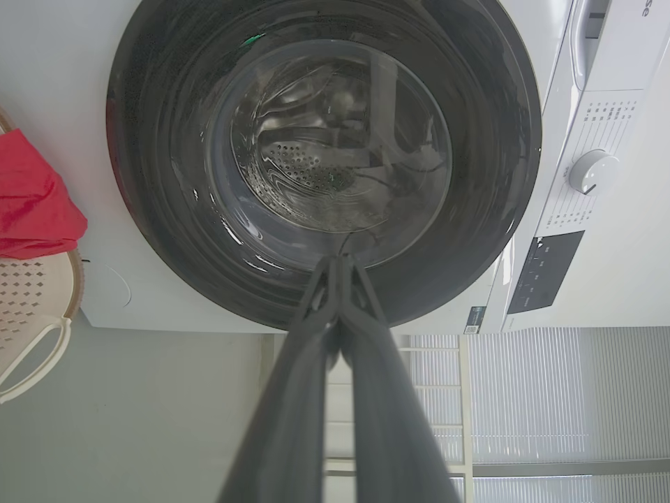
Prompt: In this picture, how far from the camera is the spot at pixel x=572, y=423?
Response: 1686 mm.

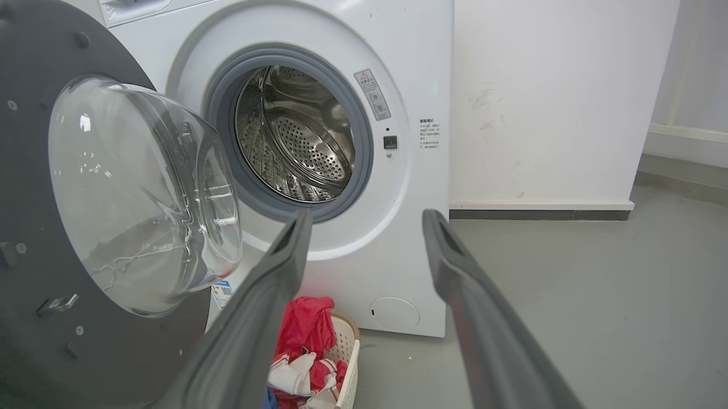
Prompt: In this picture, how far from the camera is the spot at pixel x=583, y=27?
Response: 775 mm.

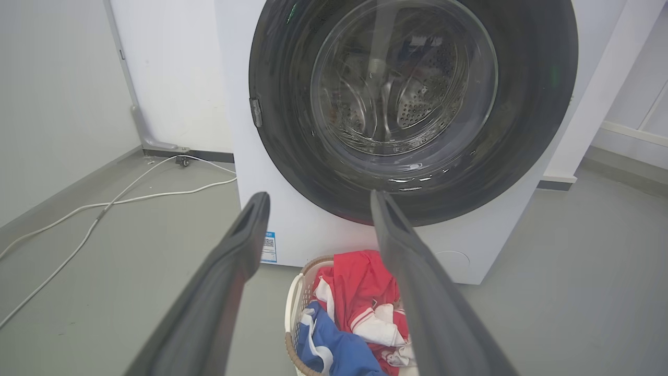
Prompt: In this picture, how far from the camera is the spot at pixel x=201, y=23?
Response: 905 mm.

